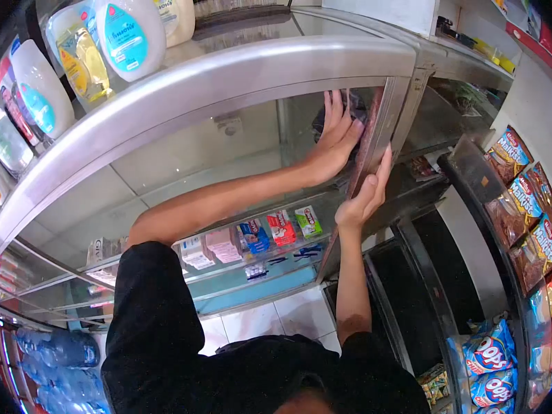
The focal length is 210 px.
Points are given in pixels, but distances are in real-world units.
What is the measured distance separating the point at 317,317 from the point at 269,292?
0.301m

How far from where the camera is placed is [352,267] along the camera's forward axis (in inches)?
13.43

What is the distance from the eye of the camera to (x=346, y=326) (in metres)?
0.365

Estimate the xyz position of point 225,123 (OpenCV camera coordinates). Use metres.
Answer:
(-0.159, -0.259, 0.612)

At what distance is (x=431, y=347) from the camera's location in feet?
0.962

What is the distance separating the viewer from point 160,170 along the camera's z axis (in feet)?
2.212

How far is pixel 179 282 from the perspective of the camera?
27.4 centimetres

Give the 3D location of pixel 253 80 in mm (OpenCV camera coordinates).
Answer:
(-17, -92, 134)

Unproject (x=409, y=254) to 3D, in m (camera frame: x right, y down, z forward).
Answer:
(0.285, 0.101, 0.379)

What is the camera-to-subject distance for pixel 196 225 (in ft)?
0.913

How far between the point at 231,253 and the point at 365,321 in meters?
0.336

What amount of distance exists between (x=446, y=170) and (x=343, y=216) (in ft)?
0.577

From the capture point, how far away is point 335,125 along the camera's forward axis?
0.951 ft

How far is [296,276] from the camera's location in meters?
0.957

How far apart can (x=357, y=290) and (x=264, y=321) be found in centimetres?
77.2

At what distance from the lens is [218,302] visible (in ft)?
2.834
